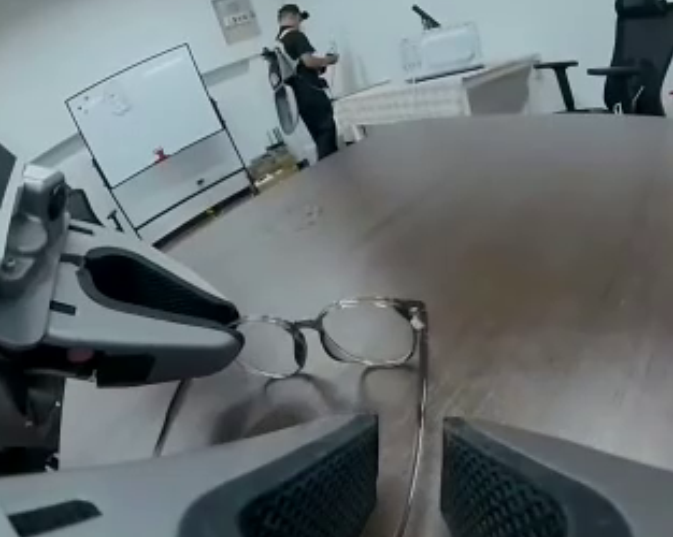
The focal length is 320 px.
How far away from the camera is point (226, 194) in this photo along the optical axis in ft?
12.432

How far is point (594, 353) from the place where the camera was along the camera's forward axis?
0.130 metres

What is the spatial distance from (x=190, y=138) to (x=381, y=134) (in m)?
2.832

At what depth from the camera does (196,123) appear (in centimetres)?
291.5

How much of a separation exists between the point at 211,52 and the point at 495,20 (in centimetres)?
289.1

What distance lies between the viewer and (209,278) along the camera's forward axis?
412 millimetres

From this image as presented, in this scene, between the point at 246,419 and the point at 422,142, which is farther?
the point at 422,142

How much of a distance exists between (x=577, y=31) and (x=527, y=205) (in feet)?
7.233

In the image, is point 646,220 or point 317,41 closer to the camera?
point 646,220

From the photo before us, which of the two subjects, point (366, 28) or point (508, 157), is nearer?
point (508, 157)

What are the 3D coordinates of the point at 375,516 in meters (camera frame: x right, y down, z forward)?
(0.012, 0.110, 0.124)

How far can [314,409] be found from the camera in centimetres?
18.7

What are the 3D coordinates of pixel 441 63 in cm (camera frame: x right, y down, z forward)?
(49.8, -106.6, 143.3)

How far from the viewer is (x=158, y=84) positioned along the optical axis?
2.634 metres

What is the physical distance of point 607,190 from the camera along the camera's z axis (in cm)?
22.4

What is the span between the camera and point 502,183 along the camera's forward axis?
308 millimetres

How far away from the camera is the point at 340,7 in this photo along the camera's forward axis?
2.775m

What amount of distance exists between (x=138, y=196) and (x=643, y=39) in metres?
4.157

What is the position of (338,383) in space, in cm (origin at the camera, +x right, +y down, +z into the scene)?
(0.0, 7.0, 19.5)

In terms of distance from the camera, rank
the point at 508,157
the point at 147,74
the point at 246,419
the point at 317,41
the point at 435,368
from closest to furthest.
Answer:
the point at 435,368 → the point at 246,419 → the point at 508,157 → the point at 147,74 → the point at 317,41

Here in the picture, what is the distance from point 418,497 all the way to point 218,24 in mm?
4250

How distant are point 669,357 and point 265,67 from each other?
428.5 cm

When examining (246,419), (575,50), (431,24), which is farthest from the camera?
(431,24)
